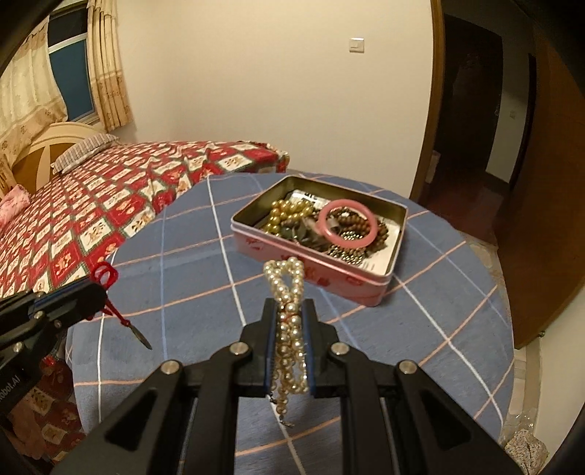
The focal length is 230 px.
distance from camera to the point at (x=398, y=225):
301 mm.
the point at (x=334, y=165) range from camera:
1414 mm.
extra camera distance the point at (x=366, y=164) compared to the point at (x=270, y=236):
1053 mm.
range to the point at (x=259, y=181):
414 mm.
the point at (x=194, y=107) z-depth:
1576 mm.
